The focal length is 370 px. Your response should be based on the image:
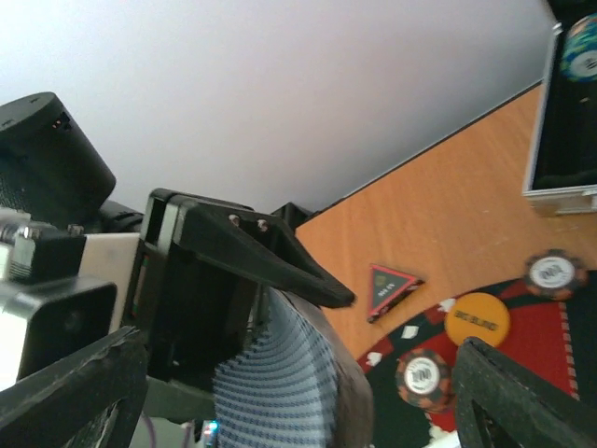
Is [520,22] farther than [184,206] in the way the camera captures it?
Yes

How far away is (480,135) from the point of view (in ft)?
1.325

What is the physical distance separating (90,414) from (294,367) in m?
0.053

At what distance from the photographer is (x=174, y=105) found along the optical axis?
49.7 centimetres

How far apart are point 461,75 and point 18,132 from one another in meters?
0.456

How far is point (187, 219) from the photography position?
0.159 m

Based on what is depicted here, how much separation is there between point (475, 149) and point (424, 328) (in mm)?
206

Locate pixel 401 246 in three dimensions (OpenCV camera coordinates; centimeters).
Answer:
(11.2, 2.7, 39.7)

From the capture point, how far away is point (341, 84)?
465 millimetres

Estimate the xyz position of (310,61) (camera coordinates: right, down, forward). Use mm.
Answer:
(15, -197, 446)

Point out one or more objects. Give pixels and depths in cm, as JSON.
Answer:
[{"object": "orange chip", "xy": [476, 320], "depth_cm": 29.0}, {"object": "dark triangular marker", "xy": [387, 288], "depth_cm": 36.5}]

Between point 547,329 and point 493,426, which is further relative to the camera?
point 547,329

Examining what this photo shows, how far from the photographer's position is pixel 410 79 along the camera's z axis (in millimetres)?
457

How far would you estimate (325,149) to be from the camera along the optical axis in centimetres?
54.0

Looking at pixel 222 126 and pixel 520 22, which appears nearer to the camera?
pixel 520 22

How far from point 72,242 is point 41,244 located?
0.041ft

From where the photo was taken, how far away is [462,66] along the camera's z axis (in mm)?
441

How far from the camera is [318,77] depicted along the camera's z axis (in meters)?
0.460
